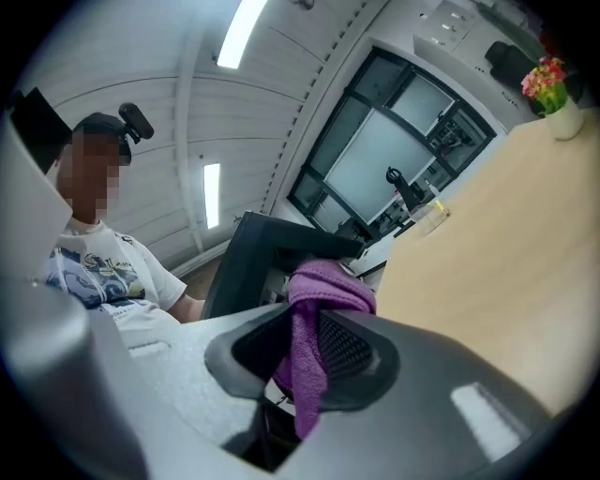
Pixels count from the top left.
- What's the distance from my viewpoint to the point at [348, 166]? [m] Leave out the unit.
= 2.25
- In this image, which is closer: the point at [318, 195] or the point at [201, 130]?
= point at [201, 130]
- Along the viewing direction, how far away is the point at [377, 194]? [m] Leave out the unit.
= 2.16
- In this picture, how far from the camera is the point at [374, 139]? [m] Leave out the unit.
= 1.80
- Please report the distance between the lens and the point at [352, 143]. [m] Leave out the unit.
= 2.04
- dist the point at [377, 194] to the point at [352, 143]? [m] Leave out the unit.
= 0.94
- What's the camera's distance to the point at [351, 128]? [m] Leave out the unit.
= 1.98
